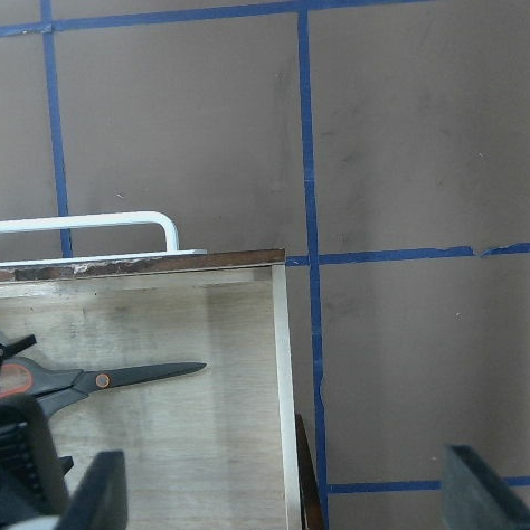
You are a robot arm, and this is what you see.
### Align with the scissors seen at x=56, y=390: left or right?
left

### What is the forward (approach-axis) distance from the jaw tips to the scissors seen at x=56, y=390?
242 mm

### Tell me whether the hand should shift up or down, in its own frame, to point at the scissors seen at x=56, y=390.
down

